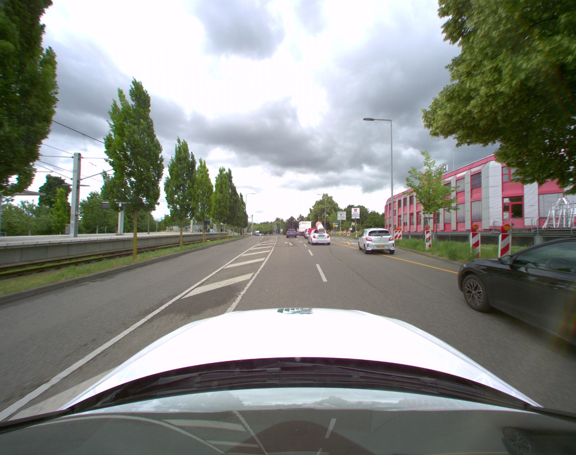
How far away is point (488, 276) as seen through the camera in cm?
353

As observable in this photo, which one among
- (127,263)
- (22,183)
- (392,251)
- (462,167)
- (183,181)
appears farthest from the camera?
(462,167)

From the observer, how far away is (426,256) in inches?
424

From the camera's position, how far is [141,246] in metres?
19.9

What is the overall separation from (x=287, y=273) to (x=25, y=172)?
25.0ft

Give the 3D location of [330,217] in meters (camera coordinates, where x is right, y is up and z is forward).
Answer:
(9.17, 2.07, 51.96)

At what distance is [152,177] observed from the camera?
10659 millimetres

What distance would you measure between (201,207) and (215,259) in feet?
41.2

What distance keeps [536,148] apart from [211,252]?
563 inches

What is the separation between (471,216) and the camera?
888 inches

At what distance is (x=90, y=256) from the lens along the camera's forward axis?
1323cm

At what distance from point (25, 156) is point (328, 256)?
36.5 ft

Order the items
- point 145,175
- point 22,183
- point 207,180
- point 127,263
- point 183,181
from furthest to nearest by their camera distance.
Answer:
point 207,180 > point 183,181 > point 145,175 > point 127,263 > point 22,183

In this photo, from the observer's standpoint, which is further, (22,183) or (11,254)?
(11,254)

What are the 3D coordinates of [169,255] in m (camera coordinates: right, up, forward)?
(-6.43, -1.49, 11.26)

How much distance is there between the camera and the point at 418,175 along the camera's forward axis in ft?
45.1

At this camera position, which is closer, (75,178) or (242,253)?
(242,253)

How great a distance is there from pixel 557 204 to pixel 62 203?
52547mm

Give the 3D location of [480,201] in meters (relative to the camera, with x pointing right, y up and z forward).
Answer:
(18.81, 2.44, 21.47)

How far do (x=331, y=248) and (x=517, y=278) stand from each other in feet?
41.3

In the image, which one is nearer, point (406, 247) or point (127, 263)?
point (127, 263)

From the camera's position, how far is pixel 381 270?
7.45m

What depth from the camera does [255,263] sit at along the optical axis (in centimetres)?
915
